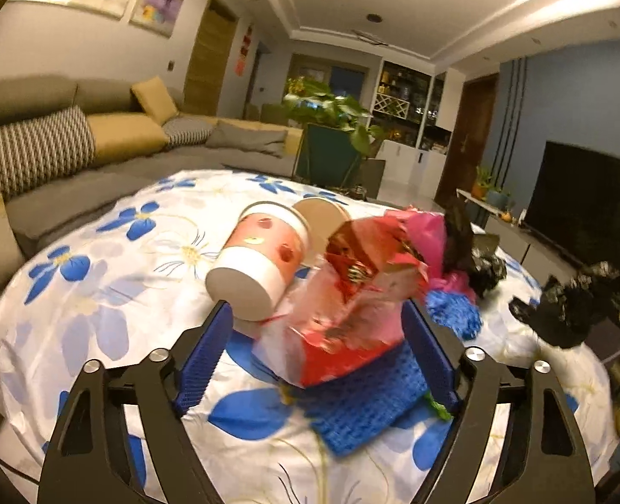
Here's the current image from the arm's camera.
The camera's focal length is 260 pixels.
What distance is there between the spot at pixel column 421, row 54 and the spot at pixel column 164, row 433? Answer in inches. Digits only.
202.8

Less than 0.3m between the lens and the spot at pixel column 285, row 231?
Yep.

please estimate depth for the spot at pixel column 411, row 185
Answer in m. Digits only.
4.448

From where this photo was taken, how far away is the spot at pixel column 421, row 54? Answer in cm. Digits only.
327.1

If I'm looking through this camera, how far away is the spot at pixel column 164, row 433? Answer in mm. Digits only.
42

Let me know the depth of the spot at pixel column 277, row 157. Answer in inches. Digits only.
70.1

